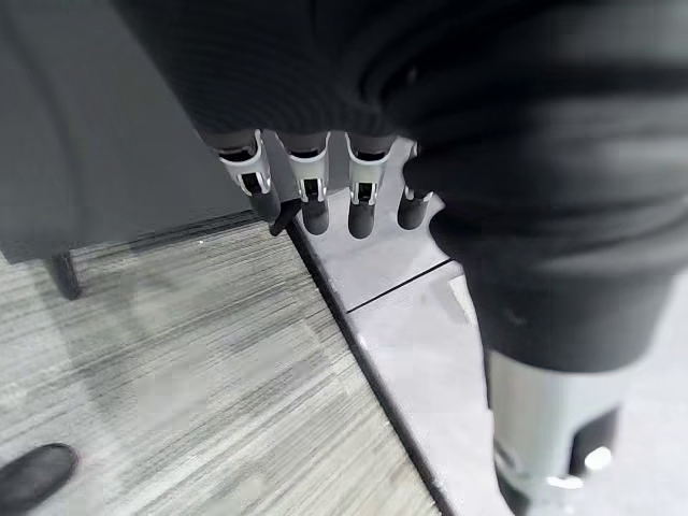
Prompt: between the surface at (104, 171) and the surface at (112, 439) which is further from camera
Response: the surface at (112, 439)

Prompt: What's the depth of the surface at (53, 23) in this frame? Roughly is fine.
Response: 7 inches

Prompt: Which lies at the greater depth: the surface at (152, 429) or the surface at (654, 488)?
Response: the surface at (152, 429)

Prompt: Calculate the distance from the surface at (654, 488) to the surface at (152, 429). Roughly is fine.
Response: 28 inches

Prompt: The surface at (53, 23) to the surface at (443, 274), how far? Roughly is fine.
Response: 19 inches

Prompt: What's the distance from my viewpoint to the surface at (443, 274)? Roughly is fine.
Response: 21 inches

